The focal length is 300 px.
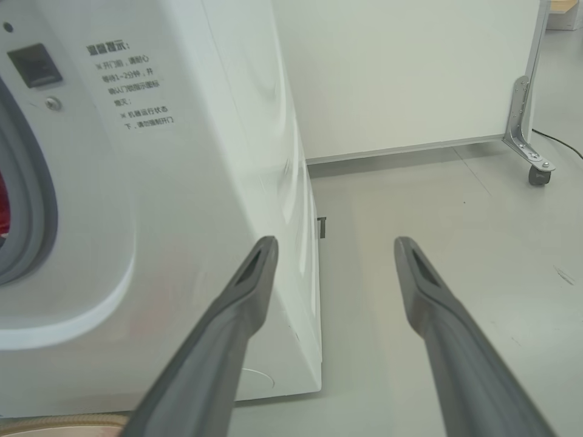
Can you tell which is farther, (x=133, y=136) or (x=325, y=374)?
(x=325, y=374)

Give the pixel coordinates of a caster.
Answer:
(538, 176)

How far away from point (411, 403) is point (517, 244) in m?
0.37

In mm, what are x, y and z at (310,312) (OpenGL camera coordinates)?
(24, -125, -394)

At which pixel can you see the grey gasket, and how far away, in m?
(36, 200), 0.220 m

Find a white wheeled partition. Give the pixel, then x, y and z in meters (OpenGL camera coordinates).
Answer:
(409,73), at (0.270, 0.335, -0.656)

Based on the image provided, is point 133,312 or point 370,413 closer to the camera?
point 133,312

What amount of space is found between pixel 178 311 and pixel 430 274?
242 mm

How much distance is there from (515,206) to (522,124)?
256 millimetres

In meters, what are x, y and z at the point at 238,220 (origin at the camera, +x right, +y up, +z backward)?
(-0.035, -0.001, -0.207)

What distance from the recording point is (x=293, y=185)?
409 mm

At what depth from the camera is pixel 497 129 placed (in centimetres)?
72.1

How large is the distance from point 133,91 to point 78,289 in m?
0.21

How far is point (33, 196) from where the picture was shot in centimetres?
21.7

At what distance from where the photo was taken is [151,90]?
0.16 m

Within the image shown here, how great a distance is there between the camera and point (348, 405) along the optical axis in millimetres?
389

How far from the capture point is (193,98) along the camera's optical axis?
0.16 meters

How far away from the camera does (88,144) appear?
0.19m

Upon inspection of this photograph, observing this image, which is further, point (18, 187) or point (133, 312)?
point (133, 312)

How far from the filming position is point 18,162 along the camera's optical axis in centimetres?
20.2
